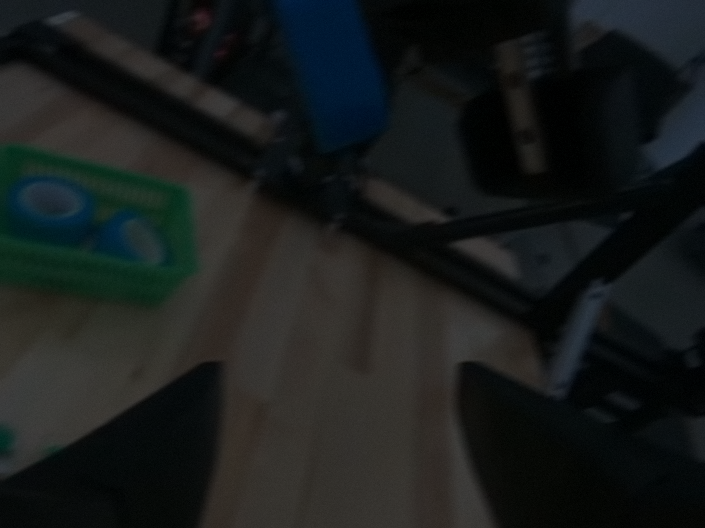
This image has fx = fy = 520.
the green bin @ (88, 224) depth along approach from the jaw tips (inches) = 12
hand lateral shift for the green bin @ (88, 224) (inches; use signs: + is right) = -7
